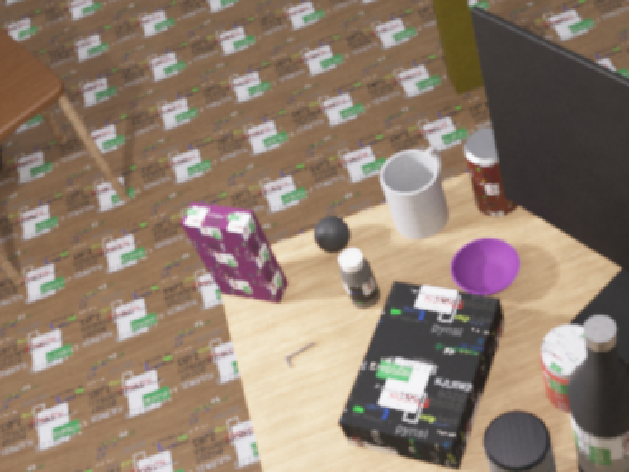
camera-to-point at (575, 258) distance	1.4 m
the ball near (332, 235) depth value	1.4 m
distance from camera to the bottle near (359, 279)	1.4 m
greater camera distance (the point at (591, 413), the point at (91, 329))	the point at (91, 329)
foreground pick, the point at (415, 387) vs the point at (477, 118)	the point at (415, 387)
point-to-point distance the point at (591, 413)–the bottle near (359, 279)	0.4 m
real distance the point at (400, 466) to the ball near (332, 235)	0.3 m
